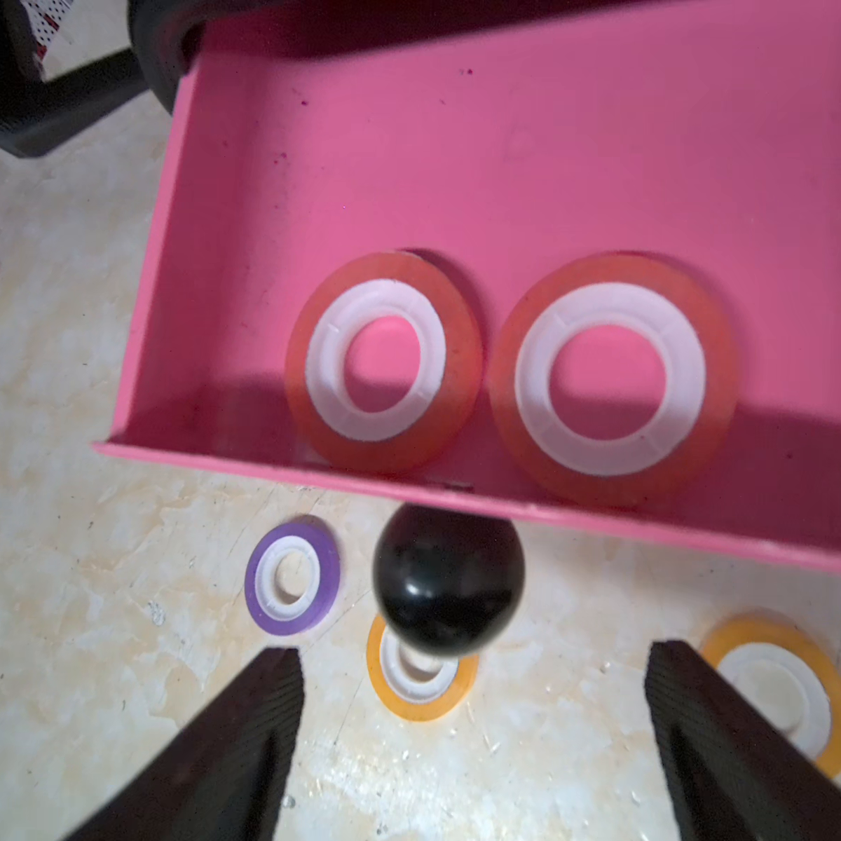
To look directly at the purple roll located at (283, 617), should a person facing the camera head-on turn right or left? right
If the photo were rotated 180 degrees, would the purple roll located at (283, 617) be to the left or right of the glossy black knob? right
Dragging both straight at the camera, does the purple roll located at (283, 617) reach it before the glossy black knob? no
